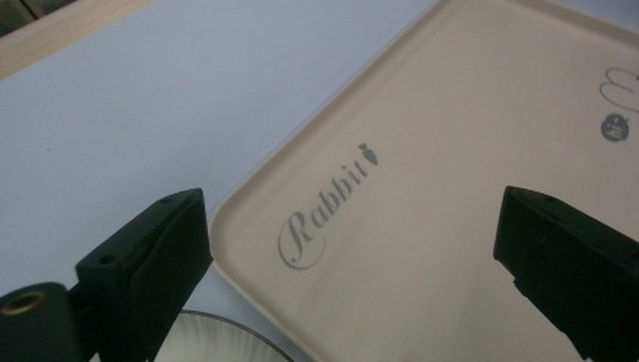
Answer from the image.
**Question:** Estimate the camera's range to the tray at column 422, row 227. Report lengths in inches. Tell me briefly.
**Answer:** Depth: 8.3 in.

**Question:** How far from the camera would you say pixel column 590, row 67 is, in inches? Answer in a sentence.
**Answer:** I'd estimate 11.3 in.

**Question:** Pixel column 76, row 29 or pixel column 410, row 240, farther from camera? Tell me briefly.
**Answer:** Pixel column 76, row 29, by depth.

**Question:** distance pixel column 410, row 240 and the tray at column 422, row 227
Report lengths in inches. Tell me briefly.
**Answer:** roughly 0.5 in

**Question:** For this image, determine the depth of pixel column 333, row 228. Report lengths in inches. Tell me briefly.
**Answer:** Depth: 8.2 in.

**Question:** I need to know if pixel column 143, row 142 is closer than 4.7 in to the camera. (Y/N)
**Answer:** N.

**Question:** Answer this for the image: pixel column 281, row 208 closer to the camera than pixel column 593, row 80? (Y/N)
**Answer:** Y.

